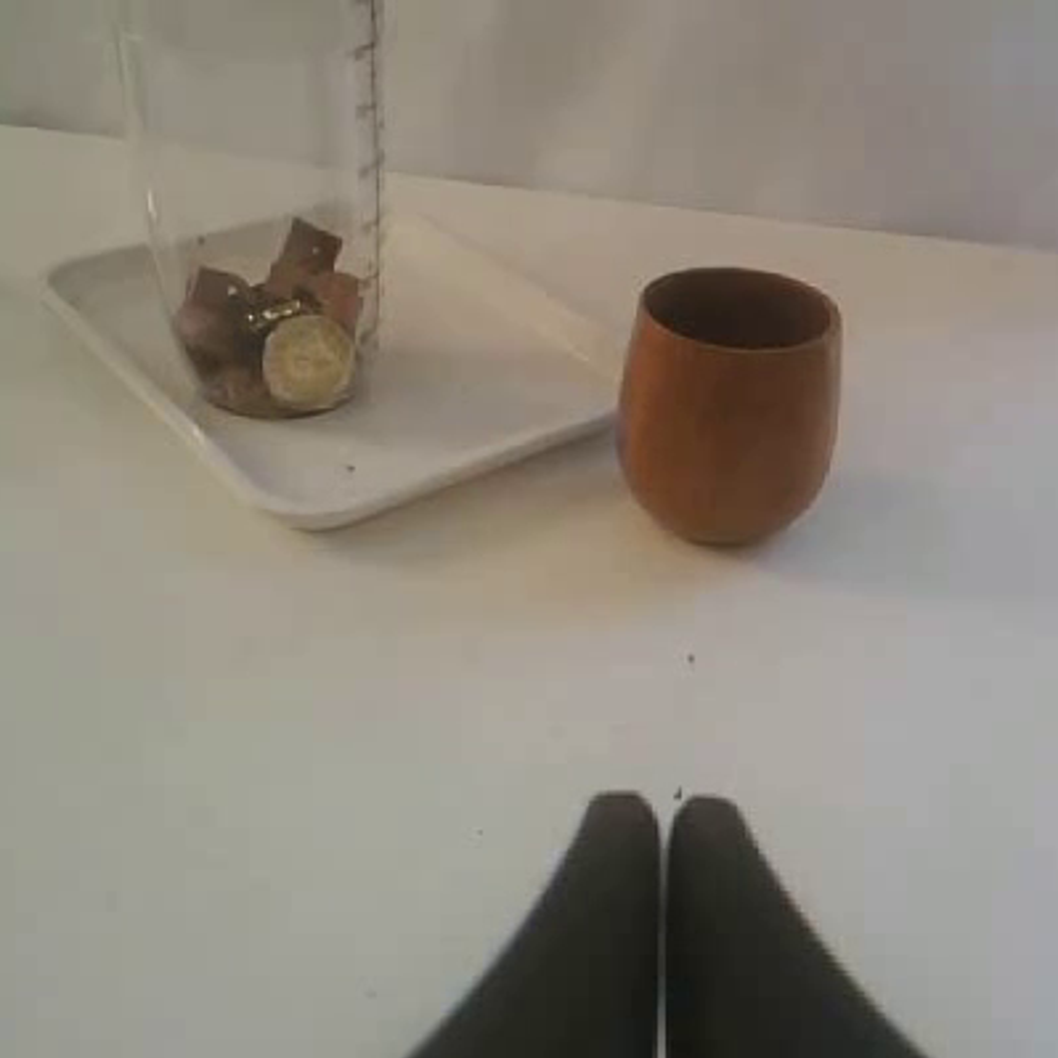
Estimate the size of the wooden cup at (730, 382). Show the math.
Actual size ≈ 9.6 cm
Endpoints: (720, 545), (738, 267)
Size in the image = √((738 - 720)² + (545 - 267)²) = 279 px
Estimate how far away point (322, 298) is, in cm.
46.6
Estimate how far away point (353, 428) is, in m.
0.493
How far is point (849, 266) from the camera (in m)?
0.664
